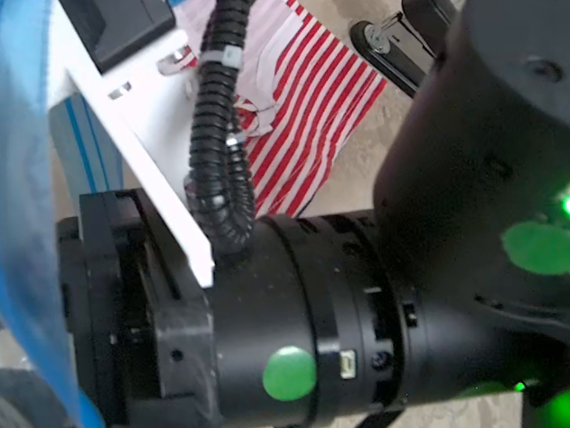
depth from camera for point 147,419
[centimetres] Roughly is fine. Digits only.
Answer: 14
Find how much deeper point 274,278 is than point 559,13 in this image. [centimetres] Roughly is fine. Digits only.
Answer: 2
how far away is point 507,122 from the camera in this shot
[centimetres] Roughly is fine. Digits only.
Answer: 13
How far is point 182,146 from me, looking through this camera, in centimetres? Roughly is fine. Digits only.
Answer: 14
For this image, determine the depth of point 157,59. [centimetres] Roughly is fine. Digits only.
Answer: 14
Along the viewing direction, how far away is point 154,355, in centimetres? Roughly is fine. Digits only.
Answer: 14
